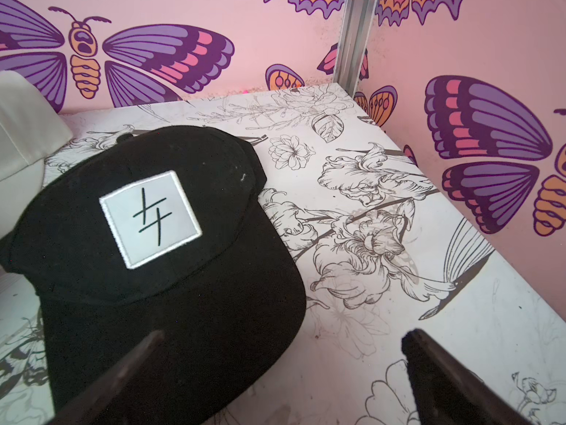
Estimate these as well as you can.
direction to move the brim @ (230, 314) to reach the cream-white baseball cap @ (3, 129), left or right: left
Vertical direction in the photo, the cream-white baseball cap @ (3, 129) to the brim @ (230, 314): down.
toward the cream-white baseball cap @ (3, 129), the camera-relative depth direction for the brim @ (230, 314): farther
